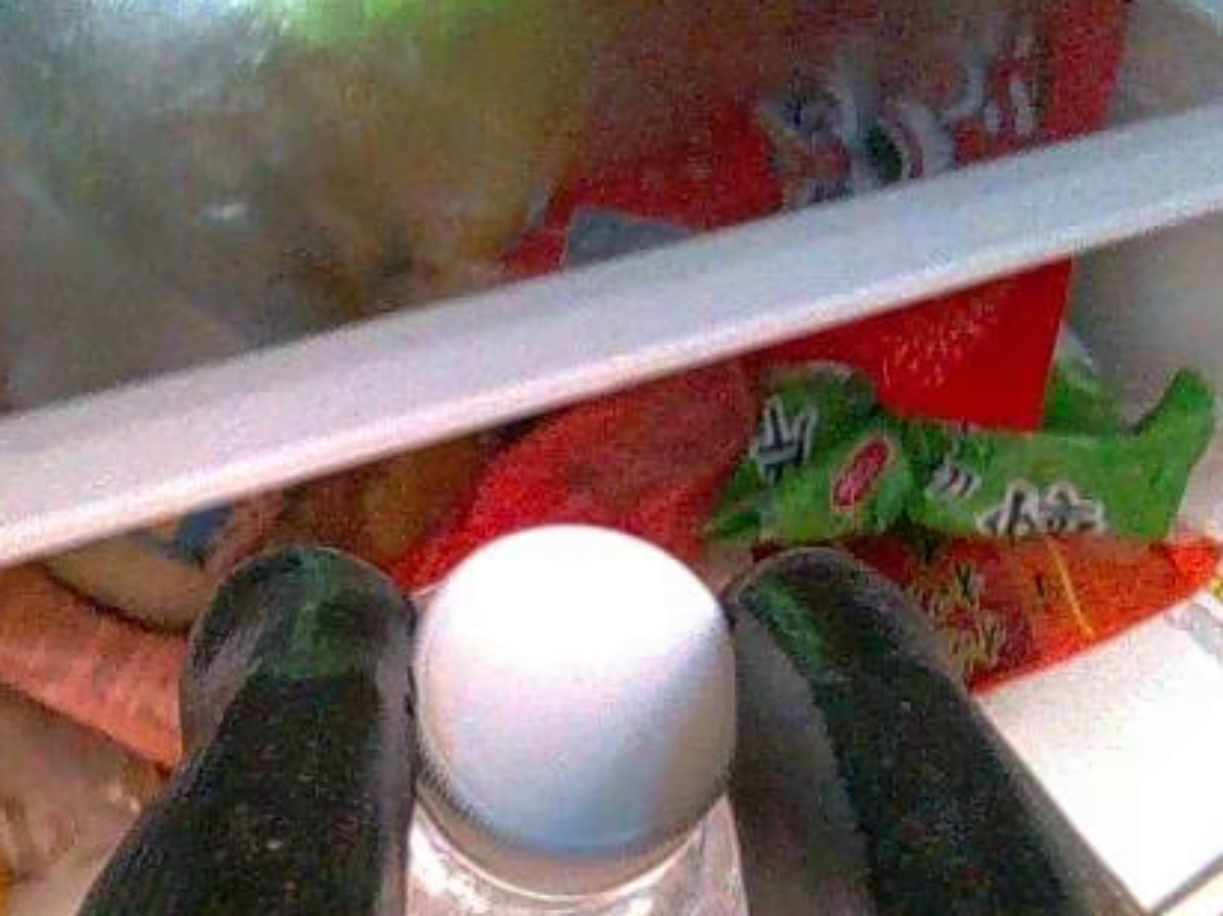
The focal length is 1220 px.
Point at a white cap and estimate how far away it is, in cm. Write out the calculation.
Location: (575, 676)
Edges: (574, 527), (574, 890)
Size in the image = 890 − 527 = 363 px
Physical size ≈ 2.9 cm
Depth = focal length × physical size ÷ size in the image = 1220 × 2.9 ÷ 363 = 9.7 cm
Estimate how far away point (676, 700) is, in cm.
9.3
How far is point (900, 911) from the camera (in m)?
0.062
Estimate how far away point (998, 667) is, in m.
0.473
